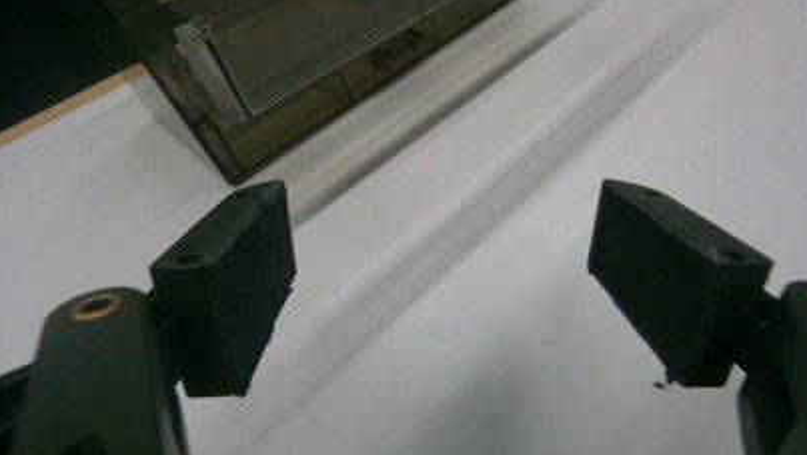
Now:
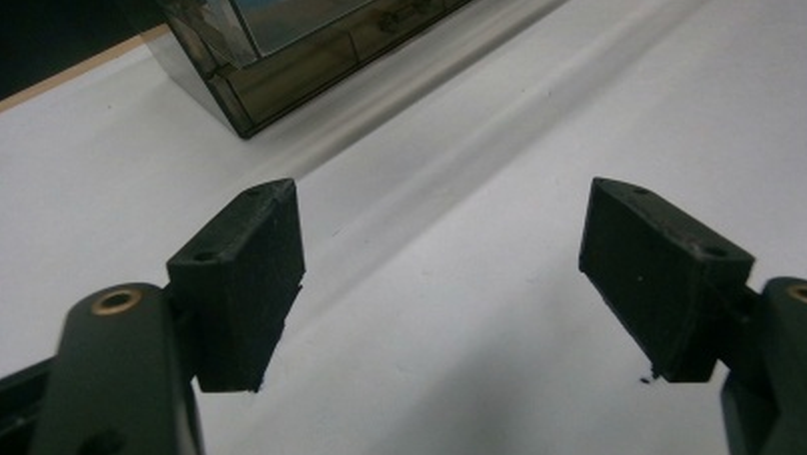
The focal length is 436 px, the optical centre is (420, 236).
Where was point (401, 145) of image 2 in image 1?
[399, 189]
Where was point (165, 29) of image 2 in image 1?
[144, 70]
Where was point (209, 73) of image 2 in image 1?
[196, 120]
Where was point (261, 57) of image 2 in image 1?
[251, 115]
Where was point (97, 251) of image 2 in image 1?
hidden
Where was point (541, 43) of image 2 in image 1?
[539, 77]
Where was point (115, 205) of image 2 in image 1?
[95, 260]
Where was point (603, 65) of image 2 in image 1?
[605, 100]
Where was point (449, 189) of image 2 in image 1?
[453, 238]
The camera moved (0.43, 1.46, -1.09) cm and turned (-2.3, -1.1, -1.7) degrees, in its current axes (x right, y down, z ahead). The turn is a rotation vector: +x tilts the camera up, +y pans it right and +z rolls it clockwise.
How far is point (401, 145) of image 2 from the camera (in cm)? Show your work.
Same point in image 1: (399, 189)
Lens distortion: small
Corrected for the turn = (399, 189) rotated by (2.3, 1.1, 1.7) degrees = (409, 171)
Shift in y = 171 - 145 = 26 px
Pixels from centre = 171 - 236 = -65 px
Depth = (focal length * move down - pixels from centre * move ahead) / shift = (436 * 1.46 - (-65) * (-1.09)) / 26 = (636.56 - 70.85) / 26 = 565.71 / 26 = 21.8 cm
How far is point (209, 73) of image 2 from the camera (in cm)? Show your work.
Same point in image 1: (196, 120)
Lens distortion: small
Corrected for the turn = (196, 120) rotated by (2.3, 1.1, 1.7) degrees = (208, 96)
Shift in y = 96 - 73 = 23 px
Pixels from centre = 96 - 236 = -140 px
Depth = (focal length * move down - pixels from centre * move ahead) / shift = (436 * 1.46 - (-140) * (-1.09)) / 23 = (636.56 - 152.6) / 23 = 483.96 / 23 = 21.0 cm
